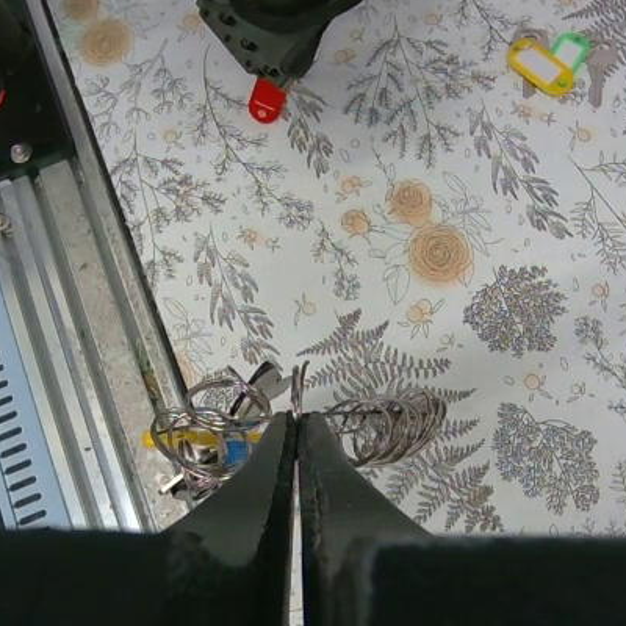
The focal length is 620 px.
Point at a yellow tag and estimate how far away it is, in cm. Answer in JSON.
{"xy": [532, 60], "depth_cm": 41.0}
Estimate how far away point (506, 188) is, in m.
0.398
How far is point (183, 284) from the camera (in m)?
0.402
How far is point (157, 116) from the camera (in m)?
0.431
